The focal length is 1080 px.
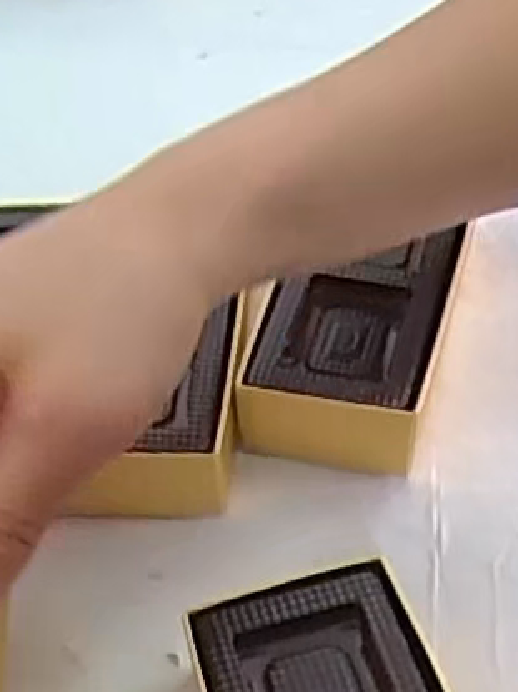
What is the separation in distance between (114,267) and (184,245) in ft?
0.066

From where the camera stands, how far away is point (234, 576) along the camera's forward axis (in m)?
0.314

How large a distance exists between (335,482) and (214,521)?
0.133 feet

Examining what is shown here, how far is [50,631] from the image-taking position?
30.1cm

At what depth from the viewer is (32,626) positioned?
0.302m

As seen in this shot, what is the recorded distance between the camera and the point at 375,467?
333 mm

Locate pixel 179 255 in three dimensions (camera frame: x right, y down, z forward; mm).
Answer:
(-18, -20, 243)

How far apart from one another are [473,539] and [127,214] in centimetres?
14.5

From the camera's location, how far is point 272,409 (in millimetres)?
325

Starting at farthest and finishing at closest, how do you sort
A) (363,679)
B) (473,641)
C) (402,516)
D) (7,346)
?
(402,516) → (473,641) → (363,679) → (7,346)

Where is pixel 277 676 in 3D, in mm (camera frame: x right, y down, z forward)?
(5, 83, 263)

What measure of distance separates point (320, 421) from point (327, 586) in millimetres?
64

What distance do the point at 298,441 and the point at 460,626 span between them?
0.250 feet

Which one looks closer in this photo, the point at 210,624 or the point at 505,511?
the point at 210,624

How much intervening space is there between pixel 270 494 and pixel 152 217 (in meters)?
0.115

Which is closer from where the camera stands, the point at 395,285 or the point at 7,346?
the point at 7,346

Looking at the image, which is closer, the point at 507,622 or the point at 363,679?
the point at 363,679

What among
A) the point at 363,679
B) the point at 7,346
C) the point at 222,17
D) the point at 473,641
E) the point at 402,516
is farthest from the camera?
the point at 222,17

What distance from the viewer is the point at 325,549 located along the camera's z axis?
319mm

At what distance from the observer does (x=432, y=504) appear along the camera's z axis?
0.325 m

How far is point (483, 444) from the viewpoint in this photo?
0.341 metres

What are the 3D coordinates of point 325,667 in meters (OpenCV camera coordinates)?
(0.017, 0.081, 0.265)

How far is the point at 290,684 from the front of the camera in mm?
262
